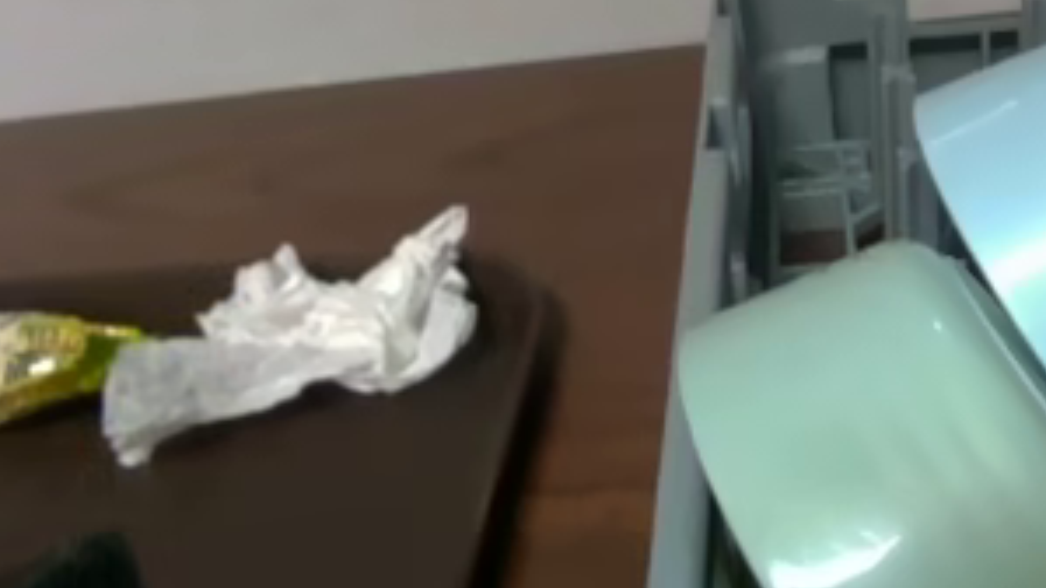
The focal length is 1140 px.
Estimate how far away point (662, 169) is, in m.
0.51
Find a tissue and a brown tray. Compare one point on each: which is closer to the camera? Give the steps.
Tissue: at (299, 330), depth ≈ 38.9 cm
Brown tray: at (309, 512), depth ≈ 34.3 cm
Depths: 34.3 < 38.9
Answer: brown tray
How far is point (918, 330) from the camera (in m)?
0.18
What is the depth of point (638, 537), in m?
0.32
